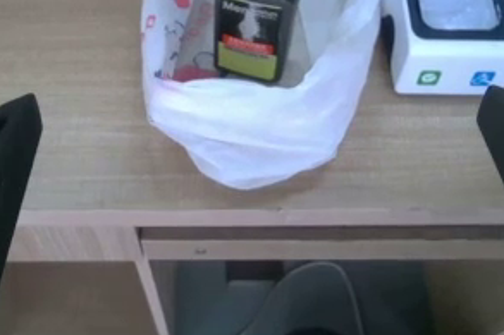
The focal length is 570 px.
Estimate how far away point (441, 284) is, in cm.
102.5
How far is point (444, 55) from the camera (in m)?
0.443
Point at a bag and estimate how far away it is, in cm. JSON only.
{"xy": [260, 133], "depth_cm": 38.3}
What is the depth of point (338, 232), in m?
0.489
